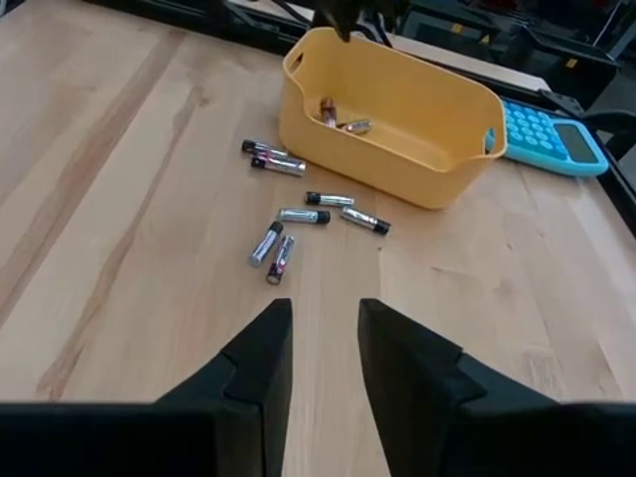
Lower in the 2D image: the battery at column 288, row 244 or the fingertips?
The fingertips.
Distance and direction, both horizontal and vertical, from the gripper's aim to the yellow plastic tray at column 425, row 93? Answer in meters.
0.141 m right / 0.042 m up.
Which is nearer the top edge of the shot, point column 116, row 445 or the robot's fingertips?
The robot's fingertips.
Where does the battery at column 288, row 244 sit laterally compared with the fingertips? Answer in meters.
0.009 m left.
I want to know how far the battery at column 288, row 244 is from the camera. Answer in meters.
0.328 m.
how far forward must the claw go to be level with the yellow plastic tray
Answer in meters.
0.394 m.
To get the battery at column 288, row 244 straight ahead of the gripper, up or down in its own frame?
Down.
